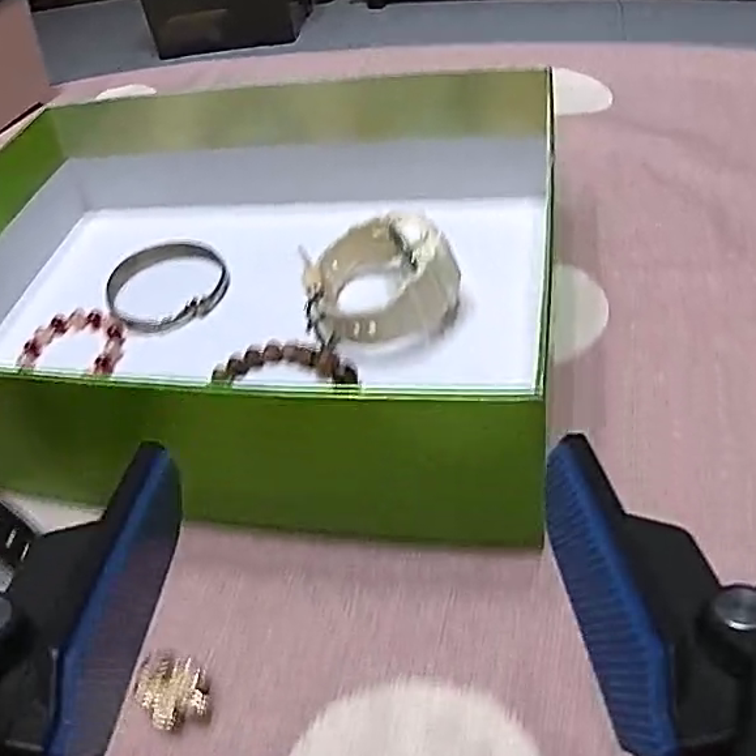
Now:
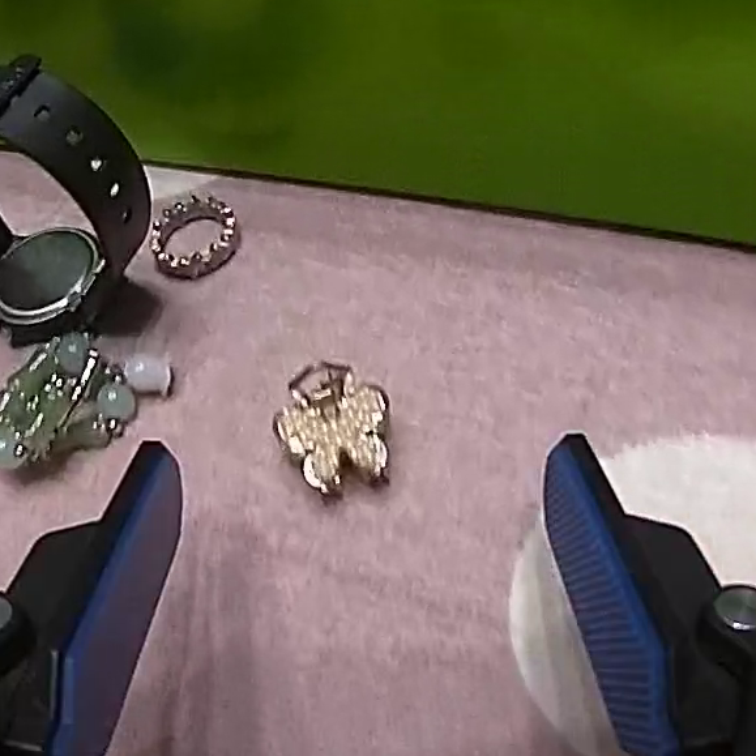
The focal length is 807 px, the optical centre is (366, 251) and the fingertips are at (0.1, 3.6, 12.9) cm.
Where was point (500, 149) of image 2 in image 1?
[272, 502]
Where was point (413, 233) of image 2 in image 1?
[227, 551]
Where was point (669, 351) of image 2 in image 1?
[393, 627]
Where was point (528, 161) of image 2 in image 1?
[292, 507]
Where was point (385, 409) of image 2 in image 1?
[204, 676]
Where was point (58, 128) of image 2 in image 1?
out of view
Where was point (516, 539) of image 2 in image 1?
[285, 754]
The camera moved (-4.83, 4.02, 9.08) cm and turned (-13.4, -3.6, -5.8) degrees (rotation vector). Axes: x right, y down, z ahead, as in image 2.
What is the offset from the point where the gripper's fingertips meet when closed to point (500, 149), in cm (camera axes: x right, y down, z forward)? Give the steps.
Same point in image 1: (272, 502)
Lens distortion: small
Corrected for the turn = (272, 502) rotated by (13.4, 3.6, 5.8) degrees = (312, 297)
Disparity in x = 312 - 500 = -188 px
Pixels from centre = 312 - 366 = -54 px
Depth = (focal length * move right - pixels from centre * move ahead) / disparity = (807 * (-4.83) - (-54) * 9.08) / (-188) = (-3897.81 - (-490.32)) / (-188) = -3407.49 / (-188) = 18.1 cm
Right of the camera = (x - centre x) * depth / focal length = (500 - 366) * 18.1 / 807 = 3.0 cm
Down from the camera = (y - centre y) * depth / focal length = (149 - 251) * 18.1 / 807 = -2.3 cm
From the fingertips = (right, down, depth) - fingertips = (3.0, -2.3, 18.1) - (0.1, 3.6, 12.9) = (2.9, -5.9, 5.2) cm
Between the fingers? no
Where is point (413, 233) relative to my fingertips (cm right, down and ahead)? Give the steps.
Same point in image 1: (227, 551)
Lens distortion: too large to triangulate
Depth by eye ~ 18.8 cm
Right of the camera = (x - centre x) * depth / focal length = (413 - 366) * 18.8 / 807 = 1.1 cm
Down from the camera = (y - centre y) * depth / focal length = (233 - 251) * 18.8 / 807 = -0.4 cm
From the fingertips = (right, down, depth) - fingertips = (1.1, -0.4, 18.8) - (0.1, 3.6, 12.9) = (1.0, -4.0, 5.9) cm
Between the fingers? no
